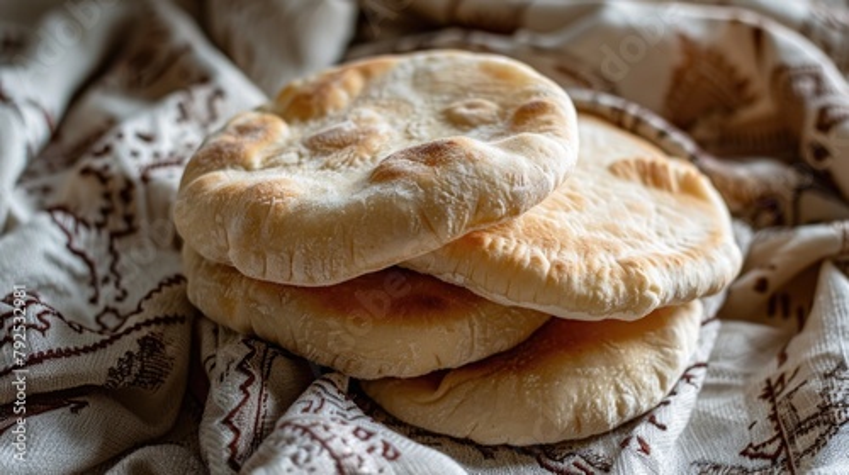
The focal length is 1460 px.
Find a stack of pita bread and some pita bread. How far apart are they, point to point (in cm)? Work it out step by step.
Stack of pita bread: at (459, 245), depth ≈ 53.6 cm
Pita bread: at (374, 167), depth ≈ 55.7 cm
Difference across the image ≈ 4.4 cm
Depth difference = 55.7 - 53.6 = 2.1 cm
Distance = sqrt(difference across the image^2 + depth difference^2) = sqrt(4.4^2 + 2.1^2) = 4.9 cm
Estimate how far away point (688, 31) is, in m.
0.777
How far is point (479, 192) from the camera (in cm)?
52.6
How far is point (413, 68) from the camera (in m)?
0.638
